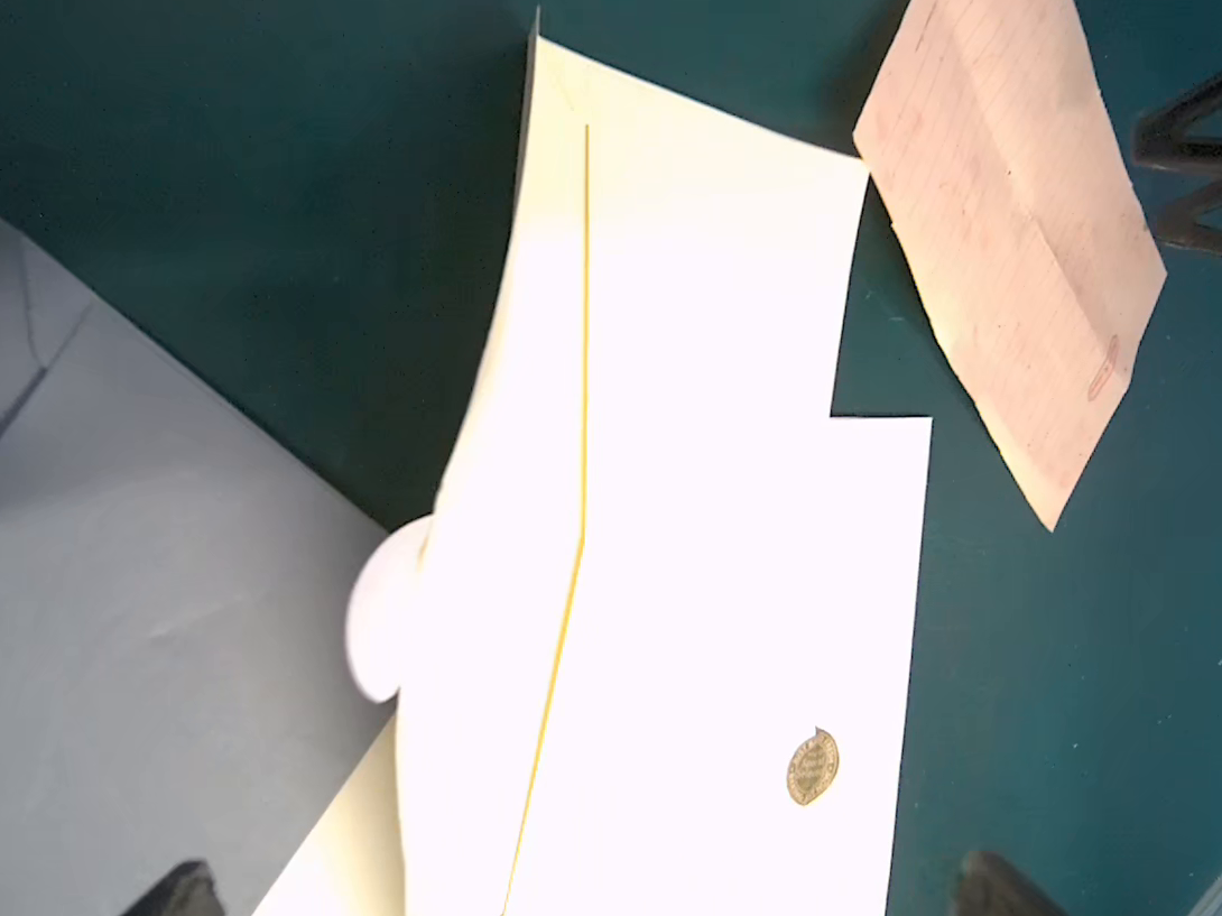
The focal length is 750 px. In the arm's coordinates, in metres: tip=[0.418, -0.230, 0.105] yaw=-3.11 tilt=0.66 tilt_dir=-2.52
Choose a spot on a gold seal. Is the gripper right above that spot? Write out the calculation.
Gold seal: pixel (814, 765)
Spot straight below the gripper: (373, 637)
Error right in the image: about 0.150 m
Error up in the image: about -0.074 m
Image right, in the arm's axes = (cos(yaw), sin(yaw)) = (cos(-3.11), sin(-3.11)) = (-1.000, -0.032)
Image up, in the arm's axes = (-sin(yaw), cos(yaw)) = (0.032, -1.000)
Move = error right * image right + error up * image up = 0.150 * (-1.000, -0.032) + (-0.074) * (0.032, -1.000) = (-0.152, 0.069) m
New position = tip + move = (0.418, -0.230) + (-0.152, 0.069) = (0.266, -0.161) m
Distance to move = sqrt((-0.152)^2 + 0.069^2) = 0.167 m
Lined up (within 0.02 m)? 0.167 >= 0.02, so no
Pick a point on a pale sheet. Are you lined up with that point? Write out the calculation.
Pale sheet: pixel (986, 139)
Spot straight below the gripper: (373, 637)
Error right in the image: about 0.223 m
Error up in the image: about 0.127 m
Image right, in the arm's axes = (cos(yaw), sin(yaw)) = (cos(-3.11), sin(-3.11)) = (-1.000, -0.032)
Image up, in the arm's axes = (-sin(yaw), cos(yaw)) = (0.032, -1.000)
Move = error right * image right + error up * image up = 0.223 * (-1.000, -0.032) + 0.127 * (0.032, -1.000) = (-0.219, -0.134) m
New position = tip + move = (0.418, -0.230) + (-0.219, -0.134) = (0.199, -0.364) m
Distance to move = sqrt((-0.219)^2 + (-0.134)^2) = 0.257 m
Lined up (within 0.02 m)? 0.257 >= 0.02, so no
